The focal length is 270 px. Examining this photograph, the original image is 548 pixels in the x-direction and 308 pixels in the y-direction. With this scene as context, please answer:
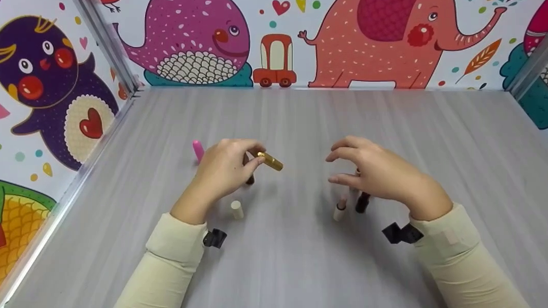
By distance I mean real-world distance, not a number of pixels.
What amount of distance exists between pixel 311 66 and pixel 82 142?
0.665m

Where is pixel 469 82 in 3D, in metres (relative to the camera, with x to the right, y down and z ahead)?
(0.599, -0.221, 0.801)

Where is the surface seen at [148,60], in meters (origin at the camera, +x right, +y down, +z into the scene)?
(-0.383, -0.288, 0.827)

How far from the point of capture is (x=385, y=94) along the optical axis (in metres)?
0.787

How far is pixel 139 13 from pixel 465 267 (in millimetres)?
888

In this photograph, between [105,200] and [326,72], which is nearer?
[105,200]

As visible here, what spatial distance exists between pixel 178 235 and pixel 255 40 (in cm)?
57.7

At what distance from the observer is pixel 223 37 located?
75.1 centimetres

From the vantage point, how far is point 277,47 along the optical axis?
0.767m

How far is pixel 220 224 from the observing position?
54.6 cm

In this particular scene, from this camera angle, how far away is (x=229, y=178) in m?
0.425

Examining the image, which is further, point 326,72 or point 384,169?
point 326,72

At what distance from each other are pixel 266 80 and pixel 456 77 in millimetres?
579

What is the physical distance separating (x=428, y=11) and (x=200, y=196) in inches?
27.62

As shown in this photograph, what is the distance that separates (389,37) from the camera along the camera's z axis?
0.719 metres

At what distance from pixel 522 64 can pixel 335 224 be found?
2.429ft

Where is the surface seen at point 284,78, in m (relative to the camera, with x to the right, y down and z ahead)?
(0.035, -0.236, 0.840)

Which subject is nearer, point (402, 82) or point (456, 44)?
point (456, 44)

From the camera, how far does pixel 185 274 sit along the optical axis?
1.329ft

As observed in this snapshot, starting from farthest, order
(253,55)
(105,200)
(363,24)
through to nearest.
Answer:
1. (253,55)
2. (363,24)
3. (105,200)

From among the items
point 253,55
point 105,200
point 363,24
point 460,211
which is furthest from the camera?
point 253,55

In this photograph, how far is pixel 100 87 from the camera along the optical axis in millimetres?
782

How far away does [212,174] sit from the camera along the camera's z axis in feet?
1.379
